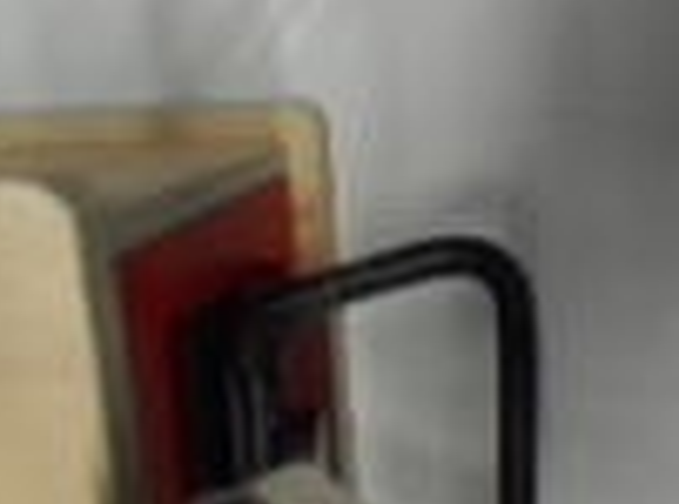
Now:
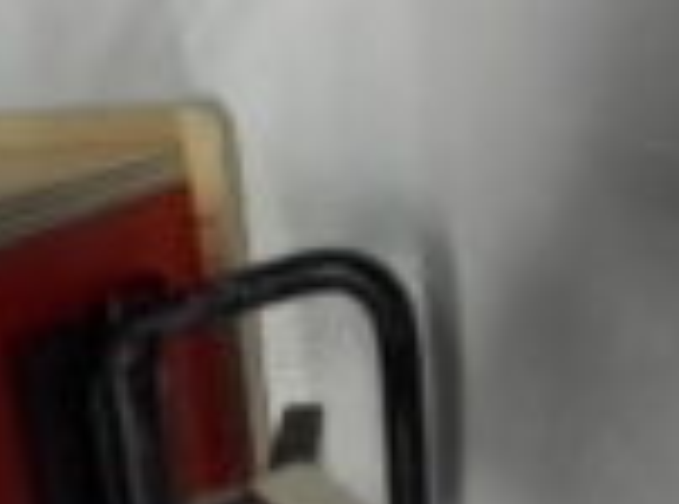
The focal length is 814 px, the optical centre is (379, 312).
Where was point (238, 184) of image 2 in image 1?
[331, 179]
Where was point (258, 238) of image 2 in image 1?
[346, 229]
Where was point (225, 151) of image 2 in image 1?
[322, 147]
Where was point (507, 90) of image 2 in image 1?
[596, 91]
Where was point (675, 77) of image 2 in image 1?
out of view
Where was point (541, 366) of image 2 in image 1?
[618, 347]
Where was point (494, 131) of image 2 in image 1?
[581, 128]
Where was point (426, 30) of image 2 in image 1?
[520, 35]
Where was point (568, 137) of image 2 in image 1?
[652, 135]
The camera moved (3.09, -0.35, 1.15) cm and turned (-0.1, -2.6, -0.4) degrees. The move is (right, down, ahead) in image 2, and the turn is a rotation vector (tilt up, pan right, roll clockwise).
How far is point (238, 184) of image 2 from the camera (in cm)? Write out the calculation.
In image 1: (331, 179)
Lens distortion: small
Corrected for the turn = (331, 179) rotated by (0.1, 2.6, 0.4) degrees = (369, 178)
Disparity in x = 369 - 238 = 131 px
Pixels from centre = 369 - 379 = -10 px
Depth = (focal length × move right - pixels from centre × move ahead) / disparity = (814 × 3.09 - (-10) × 1.15) / 131 = (2515.26 - (-11.5)) / 131 = 2526.76 / 131 = 19.3 cm
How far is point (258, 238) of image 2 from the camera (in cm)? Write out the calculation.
In image 1: (346, 229)
Lens distortion: small
Corrected for the turn = (346, 229) rotated by (0.1, 2.6, 0.4) degrees = (384, 228)
Disparity in x = 384 - 258 = 126 px
Pixels from centre = 384 - 379 = 5 px
Depth = (focal length × move right - pixels from centre × move ahead) / disparity = (814 × 3.09 - 5 × 1.15) / 126 = (2515.26 - 5.75) / 126 = 2509.51 / 126 = 19.9 cm
